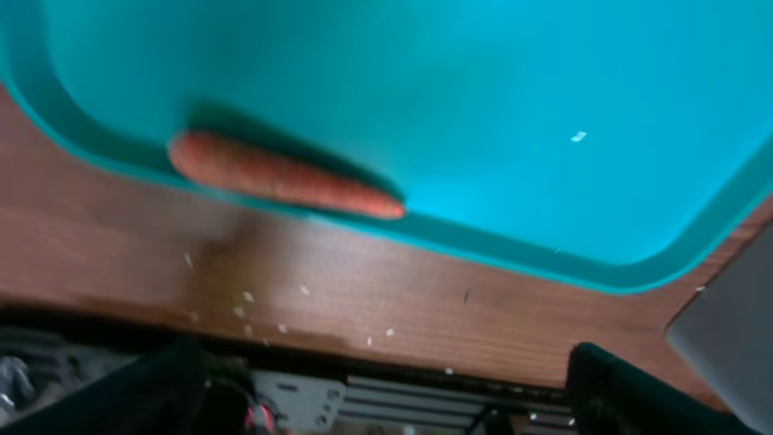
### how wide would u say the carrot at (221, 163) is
My estimate is 2.3 cm.

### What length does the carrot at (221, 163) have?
That's around 12.8 cm.

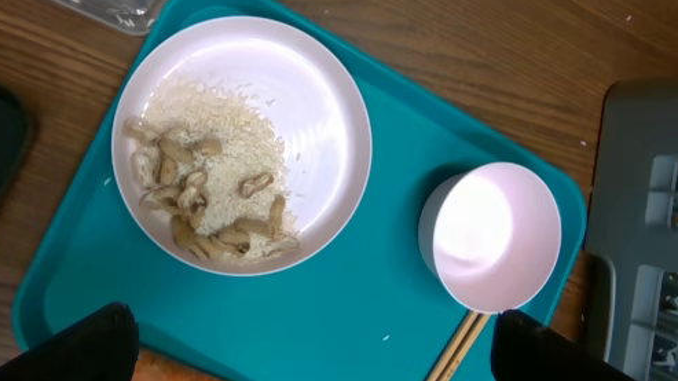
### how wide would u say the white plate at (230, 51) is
My estimate is 18.6 cm.

